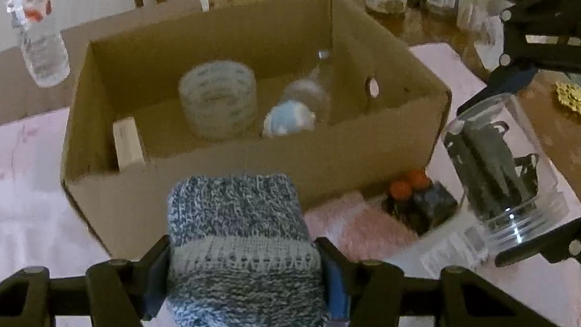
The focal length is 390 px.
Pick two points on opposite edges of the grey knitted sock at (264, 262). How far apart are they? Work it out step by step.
Actual span ≈ 5.0 cm
Edge pixels: (170, 264), (319, 261)
Apparent span = √((319 - 170)² + (264 - 261)²) = 149 px
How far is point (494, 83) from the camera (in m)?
0.182
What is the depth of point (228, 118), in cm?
38.6
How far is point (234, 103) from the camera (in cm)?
37.8
